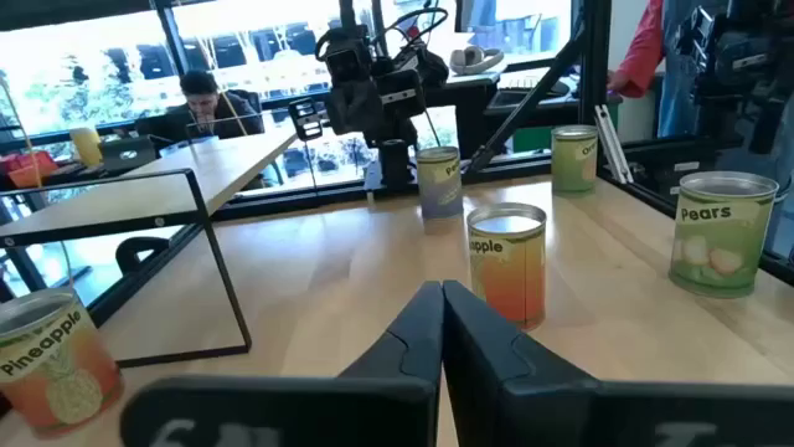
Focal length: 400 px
**Question:** Which border of the frame, left or right, lies furthest from the orange can located at (46, 360)?
**Answer:** right

**Question:** To give the orange can located at (46, 360) more sideways clearance from the green can located at (721, 234), which way should the orange can located at (46, 360) be slid in the image, right or left?
**Answer:** left

**Question:** If a gradient fades the image to black at its top edge, which of the green can located at (721, 234) or the orange can located at (46, 360) would be dimmed more?
**Answer:** the green can

